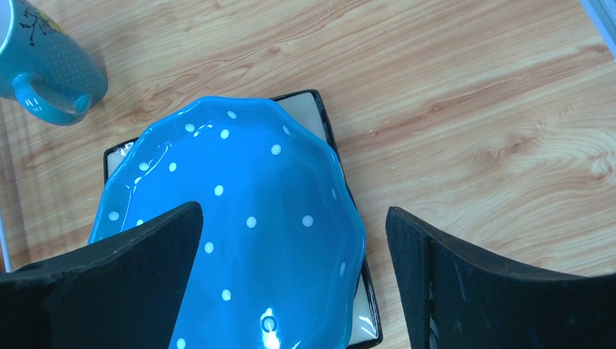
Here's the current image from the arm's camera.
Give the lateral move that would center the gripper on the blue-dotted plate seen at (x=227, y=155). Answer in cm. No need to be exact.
5 cm to the left.
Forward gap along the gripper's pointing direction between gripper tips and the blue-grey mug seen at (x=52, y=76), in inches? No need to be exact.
6 in.
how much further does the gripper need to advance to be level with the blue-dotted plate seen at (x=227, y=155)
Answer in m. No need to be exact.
0.06 m.
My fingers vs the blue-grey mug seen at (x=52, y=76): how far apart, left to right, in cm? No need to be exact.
20 cm to the left.
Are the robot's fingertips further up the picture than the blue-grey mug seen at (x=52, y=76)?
No.
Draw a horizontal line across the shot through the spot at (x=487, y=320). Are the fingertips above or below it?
Above.
